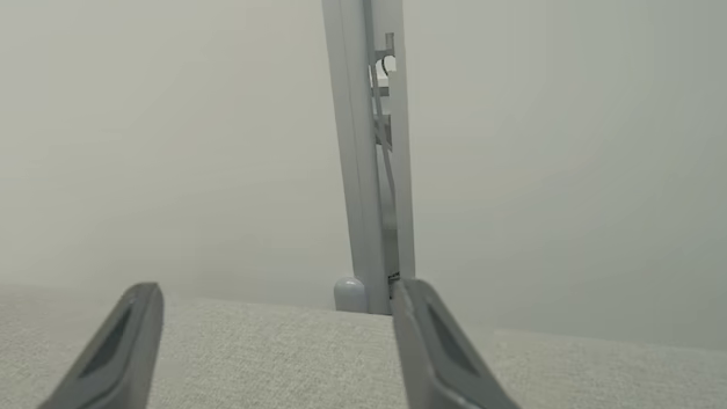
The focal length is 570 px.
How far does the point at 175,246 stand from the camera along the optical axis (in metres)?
0.702

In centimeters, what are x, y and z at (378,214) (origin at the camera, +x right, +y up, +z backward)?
(1.4, -1.2, -60.4)

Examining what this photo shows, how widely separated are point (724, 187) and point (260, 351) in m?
0.408

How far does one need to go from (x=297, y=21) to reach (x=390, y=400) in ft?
1.322

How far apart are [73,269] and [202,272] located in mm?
234

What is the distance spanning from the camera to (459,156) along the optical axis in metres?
0.560

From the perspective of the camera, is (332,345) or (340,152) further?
(340,152)

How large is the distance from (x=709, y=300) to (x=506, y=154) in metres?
0.213

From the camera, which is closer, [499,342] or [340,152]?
[499,342]

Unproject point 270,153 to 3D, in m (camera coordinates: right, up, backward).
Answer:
(-0.100, 0.054, -0.607)

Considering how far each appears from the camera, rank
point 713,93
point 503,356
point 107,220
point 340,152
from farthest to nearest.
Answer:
point 107,220 → point 340,152 → point 713,93 → point 503,356

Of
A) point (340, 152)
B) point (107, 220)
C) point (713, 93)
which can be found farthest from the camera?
point (107, 220)

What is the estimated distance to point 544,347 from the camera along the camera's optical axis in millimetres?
286

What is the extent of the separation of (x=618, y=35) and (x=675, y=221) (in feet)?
0.537

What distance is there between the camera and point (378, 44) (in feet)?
1.783

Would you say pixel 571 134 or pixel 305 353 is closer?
pixel 305 353

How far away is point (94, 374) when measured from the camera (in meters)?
0.074

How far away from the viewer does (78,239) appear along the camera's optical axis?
0.756 m

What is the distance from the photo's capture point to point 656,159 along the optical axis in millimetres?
508

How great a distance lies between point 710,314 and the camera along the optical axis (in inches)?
21.30

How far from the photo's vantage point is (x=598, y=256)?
0.554m

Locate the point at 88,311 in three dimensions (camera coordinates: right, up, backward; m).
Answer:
(-0.182, -0.070, -0.353)

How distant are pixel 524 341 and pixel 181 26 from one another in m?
0.469
